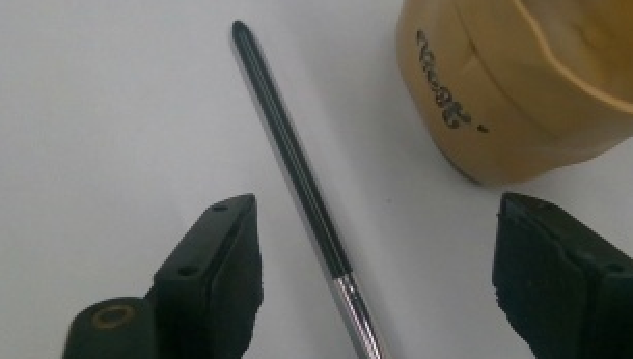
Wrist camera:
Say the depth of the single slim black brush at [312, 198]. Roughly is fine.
approximately 16 cm

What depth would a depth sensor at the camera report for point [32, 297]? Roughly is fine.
approximately 16 cm

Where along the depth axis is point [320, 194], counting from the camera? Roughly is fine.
approximately 16 cm

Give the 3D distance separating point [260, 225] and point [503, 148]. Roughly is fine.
approximately 9 cm

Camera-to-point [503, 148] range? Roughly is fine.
approximately 13 cm

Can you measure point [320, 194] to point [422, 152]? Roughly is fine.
approximately 4 cm

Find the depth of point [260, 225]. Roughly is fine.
approximately 16 cm

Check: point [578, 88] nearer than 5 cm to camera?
nope

